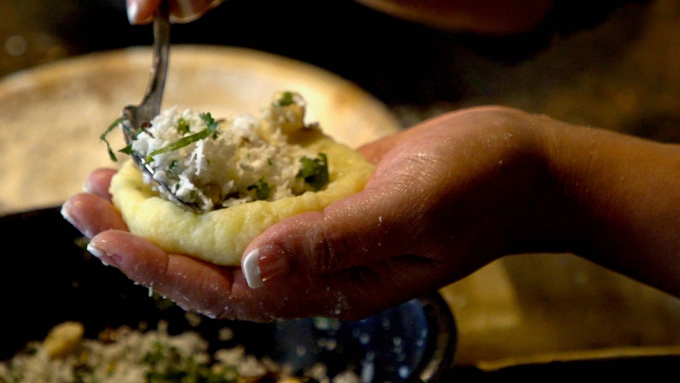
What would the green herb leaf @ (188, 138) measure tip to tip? about 0.029m
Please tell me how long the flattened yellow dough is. about 0.091m
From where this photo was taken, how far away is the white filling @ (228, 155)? about 0.284m
